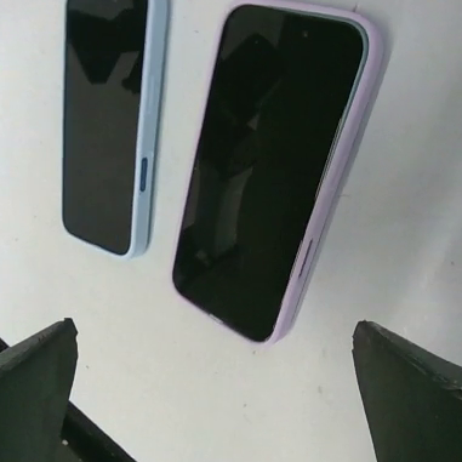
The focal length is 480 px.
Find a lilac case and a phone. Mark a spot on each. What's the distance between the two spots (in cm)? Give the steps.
Lilac case: pixel (354, 113), depth ≈ 18.8 cm
Phone: pixel (298, 67), depth ≈ 19.3 cm
Offset across the image ≈ 3.0 cm
Depth offset = 19.3 - 18.8 = 0.5 cm
Total distance = √(offset across the image² + depth offset²) = √(3.0² + 0.5²) = 3.0 cm
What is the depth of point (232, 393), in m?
0.267
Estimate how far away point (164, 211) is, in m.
0.272
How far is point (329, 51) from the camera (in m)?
0.184
